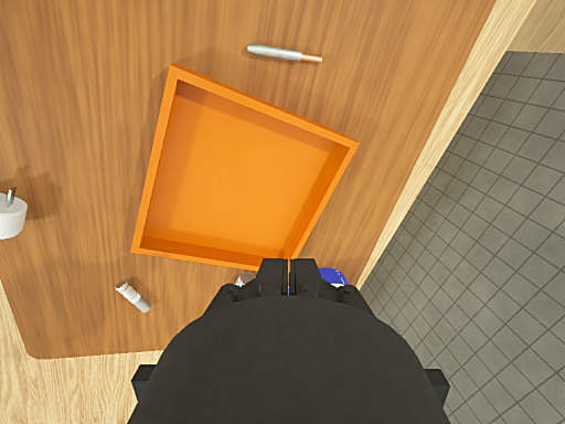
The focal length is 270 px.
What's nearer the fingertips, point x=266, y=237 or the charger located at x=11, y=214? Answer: point x=266, y=237
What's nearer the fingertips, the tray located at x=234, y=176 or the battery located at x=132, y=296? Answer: the tray
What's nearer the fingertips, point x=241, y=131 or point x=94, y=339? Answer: point x=241, y=131
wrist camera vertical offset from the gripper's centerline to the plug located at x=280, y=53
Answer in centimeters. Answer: 11 centimetres up
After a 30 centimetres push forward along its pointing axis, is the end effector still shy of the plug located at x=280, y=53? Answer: nope
